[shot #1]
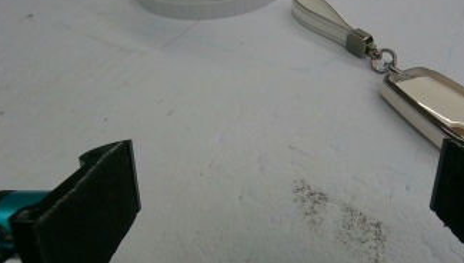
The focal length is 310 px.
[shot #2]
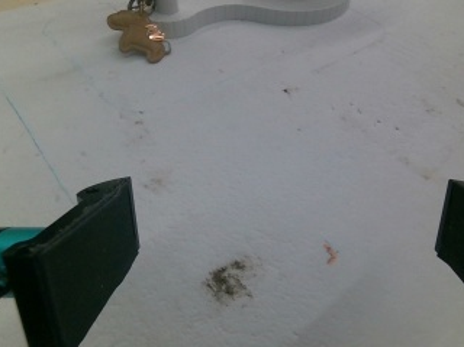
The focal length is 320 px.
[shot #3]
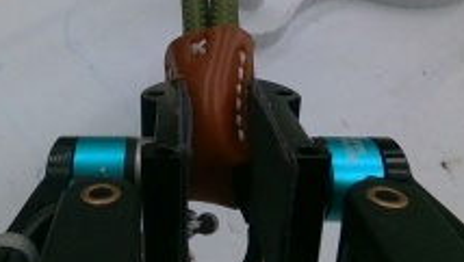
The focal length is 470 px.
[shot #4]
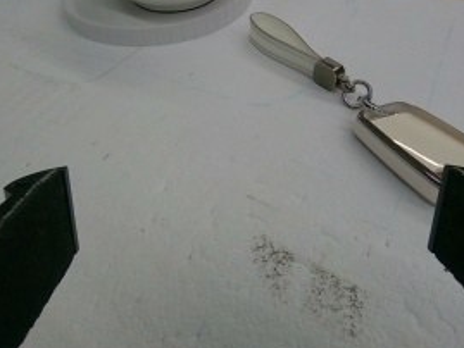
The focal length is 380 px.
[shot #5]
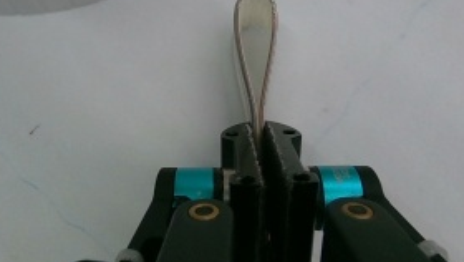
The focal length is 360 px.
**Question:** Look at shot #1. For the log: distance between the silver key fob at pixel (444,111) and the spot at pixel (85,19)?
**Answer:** Roughly 31.0 centimetres.

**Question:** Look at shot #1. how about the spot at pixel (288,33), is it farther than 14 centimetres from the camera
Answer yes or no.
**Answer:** Yes.

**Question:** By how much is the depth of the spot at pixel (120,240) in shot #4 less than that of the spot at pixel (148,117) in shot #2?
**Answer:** 5.8 centimetres.

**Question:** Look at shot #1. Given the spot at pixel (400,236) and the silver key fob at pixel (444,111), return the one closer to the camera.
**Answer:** The spot at pixel (400,236).

